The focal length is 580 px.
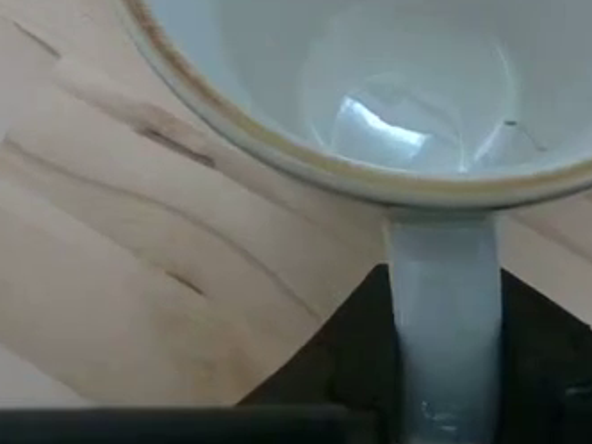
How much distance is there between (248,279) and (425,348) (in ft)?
0.357

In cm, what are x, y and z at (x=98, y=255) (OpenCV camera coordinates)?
(-6.1, 1.0, 19.0)

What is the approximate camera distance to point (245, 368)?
0.182 meters

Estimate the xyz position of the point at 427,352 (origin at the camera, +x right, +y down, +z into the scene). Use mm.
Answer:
(18, 18, 80)

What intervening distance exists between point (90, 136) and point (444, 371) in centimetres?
15.1

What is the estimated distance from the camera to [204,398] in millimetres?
183

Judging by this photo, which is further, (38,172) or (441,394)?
(38,172)

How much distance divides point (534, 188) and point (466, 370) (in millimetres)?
29

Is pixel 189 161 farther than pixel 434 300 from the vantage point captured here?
Yes

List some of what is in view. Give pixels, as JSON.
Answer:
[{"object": "cream-white mug", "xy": [455, 4]}]

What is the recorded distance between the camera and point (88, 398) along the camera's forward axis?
18.7 centimetres

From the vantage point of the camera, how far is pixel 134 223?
190 mm

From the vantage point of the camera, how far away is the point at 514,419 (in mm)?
71

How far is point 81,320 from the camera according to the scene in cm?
18.9

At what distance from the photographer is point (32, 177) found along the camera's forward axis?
0.195 m

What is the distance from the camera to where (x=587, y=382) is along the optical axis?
0.195 feet

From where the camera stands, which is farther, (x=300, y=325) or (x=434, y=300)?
(x=300, y=325)

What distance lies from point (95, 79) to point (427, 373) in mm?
158
